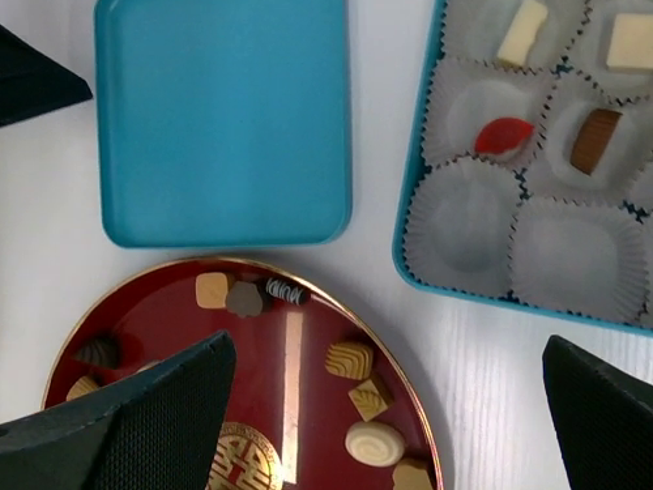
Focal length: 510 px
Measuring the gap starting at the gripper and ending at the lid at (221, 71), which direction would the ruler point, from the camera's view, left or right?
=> left
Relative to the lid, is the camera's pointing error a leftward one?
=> no
